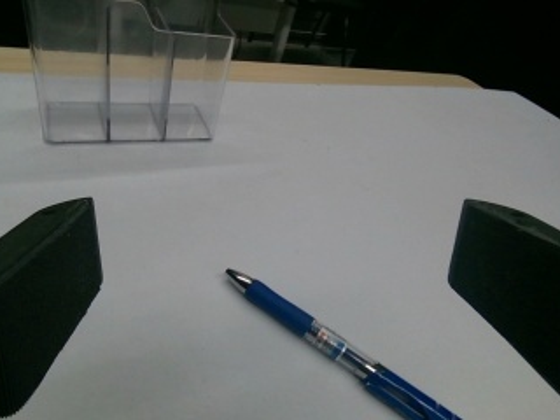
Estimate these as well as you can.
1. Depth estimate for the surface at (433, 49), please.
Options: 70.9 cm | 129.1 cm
129.1 cm
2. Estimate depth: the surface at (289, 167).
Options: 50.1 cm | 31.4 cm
31.4 cm
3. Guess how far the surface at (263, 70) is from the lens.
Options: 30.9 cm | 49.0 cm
49.0 cm
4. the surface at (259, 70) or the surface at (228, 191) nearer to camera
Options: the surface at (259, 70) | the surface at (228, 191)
the surface at (228, 191)
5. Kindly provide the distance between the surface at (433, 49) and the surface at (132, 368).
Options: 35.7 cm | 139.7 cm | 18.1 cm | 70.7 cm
139.7 cm
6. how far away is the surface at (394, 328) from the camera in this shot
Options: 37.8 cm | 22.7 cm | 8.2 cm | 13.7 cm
22.7 cm
